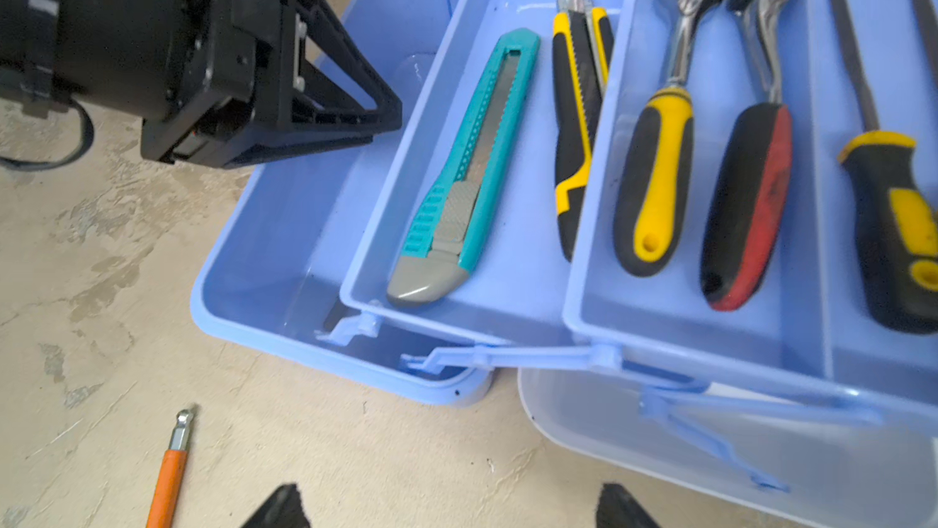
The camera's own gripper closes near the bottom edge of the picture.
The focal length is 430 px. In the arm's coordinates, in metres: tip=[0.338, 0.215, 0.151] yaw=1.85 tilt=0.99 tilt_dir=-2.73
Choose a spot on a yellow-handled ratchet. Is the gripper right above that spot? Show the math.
Yellow-handled ratchet: pixel (659, 161)
Going straight down, the gripper lands at: (496, 522)
Gap right in the image ~ 0.068 m
Gap up in the image ~ 0.093 m
Image right, in the arm's axes = (cos(yaw), sin(yaw)) = (cos(1.85), sin(1.85)) = (-0.276, 0.961)
Image up, in the arm's axes = (-sin(yaw), cos(yaw)) = (-0.961, -0.276)
Move = gap right * image right + gap up * image up = 0.068 * (-0.276, 0.961) + 0.093 * (-0.961, -0.276) = (-0.108, 0.040) m
New position = tip + move = (0.338, 0.215) + (-0.108, 0.040) = (0.230, 0.255) m
Distance to move = sqrt((-0.108)**2 + 0.040**2) = 0.115 m
Lined up (within 0.02 m)? 0.115 >= 0.02, so no
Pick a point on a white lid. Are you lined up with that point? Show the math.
White lid: pixel (872, 501)
Going straight down, the gripper lands at: (496, 522)
Gap right in the image ~ 0.166 m
Gap up in the image ~ 0.006 m
Image right, in the arm's axes = (cos(yaw), sin(yaw)) = (cos(1.85), sin(1.85)) = (-0.276, 0.961)
Image up, in the arm's axes = (-sin(yaw), cos(yaw)) = (-0.961, -0.276)
Move = gap right * image right + gap up * image up = 0.166 * (-0.276, 0.961) + 0.006 * (-0.961, -0.276) = (-0.052, 0.158) m
New position = tip + move = (0.338, 0.215) + (-0.052, 0.158) = (0.286, 0.373) m
Distance to move = sqrt((-0.052)**2 + 0.158**2) = 0.166 m
Lined up (within 0.02 m)? 0.166 >= 0.02, so no
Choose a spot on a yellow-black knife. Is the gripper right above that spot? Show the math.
Yellow-black knife: pixel (574, 115)
Going straight down, the gripper lands at: (496, 522)
Gap right in the image ~ 0.053 m
Gap up in the image ~ 0.151 m
Image right, in the arm's axes = (cos(yaw), sin(yaw)) = (cos(1.85), sin(1.85)) = (-0.276, 0.961)
Image up, in the arm's axes = (-sin(yaw), cos(yaw)) = (-0.961, -0.276)
Move = gap right * image right + gap up * image up = 0.053 * (-0.276, 0.961) + 0.151 * (-0.961, -0.276) = (-0.160, 0.009) m
New position = tip + move = (0.338, 0.215) + (-0.160, 0.009) = (0.178, 0.224) m
Distance to move = sqrt((-0.160)**2 + 0.009**2) = 0.160 m
Lined up (within 0.02 m)? 0.160 >= 0.02, so no
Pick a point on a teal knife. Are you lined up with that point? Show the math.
Teal knife: pixel (469, 161)
Going straight down, the gripper lands at: (496, 522)
Gap right in the image ~ 0.004 m
Gap up in the image ~ 0.137 m
Image right, in the arm's axes = (cos(yaw), sin(yaw)) = (cos(1.85), sin(1.85)) = (-0.276, 0.961)
Image up, in the arm's axes = (-sin(yaw), cos(yaw)) = (-0.961, -0.276)
Move = gap right * image right + gap up * image up = 0.004 * (-0.276, 0.961) + 0.137 * (-0.961, -0.276) = (-0.133, -0.034) m
New position = tip + move = (0.338, 0.215) + (-0.133, -0.034) = (0.205, 0.181) m
Distance to move = sqrt((-0.133)**2 + (-0.034)**2) = 0.137 m
Lined up (within 0.02 m)? 0.137 >= 0.02, so no
